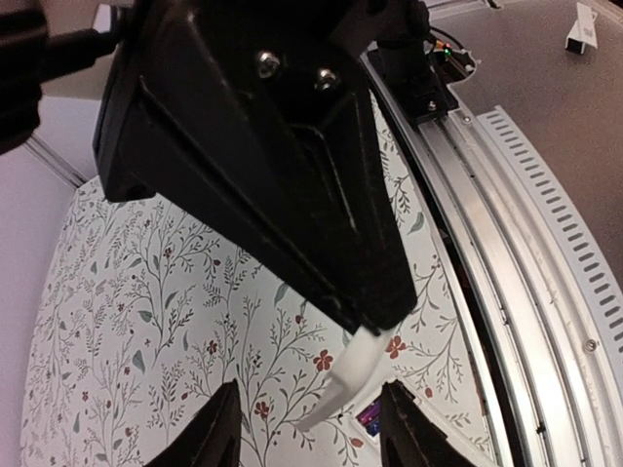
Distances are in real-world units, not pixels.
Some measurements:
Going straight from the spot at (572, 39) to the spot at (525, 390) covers 47.8 centimetres.
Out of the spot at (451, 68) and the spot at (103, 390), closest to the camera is the spot at (103, 390).
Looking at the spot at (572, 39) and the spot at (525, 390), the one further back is the spot at (572, 39).
